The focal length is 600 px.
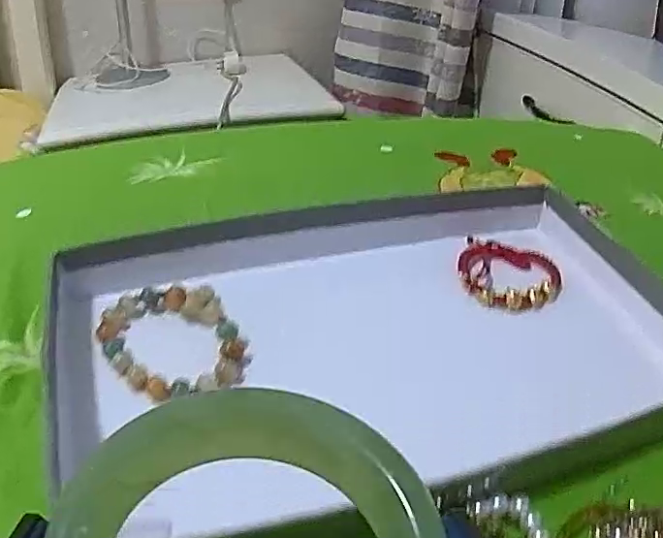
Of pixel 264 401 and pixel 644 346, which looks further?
pixel 644 346

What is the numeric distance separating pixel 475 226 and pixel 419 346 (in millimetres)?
113

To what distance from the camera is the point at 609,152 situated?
1.751 feet

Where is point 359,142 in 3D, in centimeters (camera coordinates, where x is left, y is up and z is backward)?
(-2.4, 10.2, -48.0)

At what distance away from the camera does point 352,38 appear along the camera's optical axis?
1081mm

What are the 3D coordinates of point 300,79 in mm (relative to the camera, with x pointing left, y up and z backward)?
(52, 379, -1157)

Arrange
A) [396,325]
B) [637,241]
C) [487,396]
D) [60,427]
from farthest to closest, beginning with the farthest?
[637,241] > [396,325] > [487,396] > [60,427]

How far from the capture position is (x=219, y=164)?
0.43 meters

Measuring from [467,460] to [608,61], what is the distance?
0.62m

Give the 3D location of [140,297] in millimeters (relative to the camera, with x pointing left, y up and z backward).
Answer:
(90, -12, -274)

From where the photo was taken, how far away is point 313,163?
44.0 centimetres

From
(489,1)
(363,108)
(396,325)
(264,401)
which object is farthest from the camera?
(363,108)

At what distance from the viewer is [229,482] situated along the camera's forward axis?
202mm

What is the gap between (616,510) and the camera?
187 mm

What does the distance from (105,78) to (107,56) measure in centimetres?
9.4

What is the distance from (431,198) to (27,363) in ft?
0.75

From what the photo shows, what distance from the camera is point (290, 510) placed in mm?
195

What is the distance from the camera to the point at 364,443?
11.6 cm

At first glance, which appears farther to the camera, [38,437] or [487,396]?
[487,396]

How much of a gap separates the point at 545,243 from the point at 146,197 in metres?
0.26

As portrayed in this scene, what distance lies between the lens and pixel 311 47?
1364mm

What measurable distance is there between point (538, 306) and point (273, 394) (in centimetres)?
21.7

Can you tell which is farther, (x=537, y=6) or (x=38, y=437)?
(x=537, y=6)
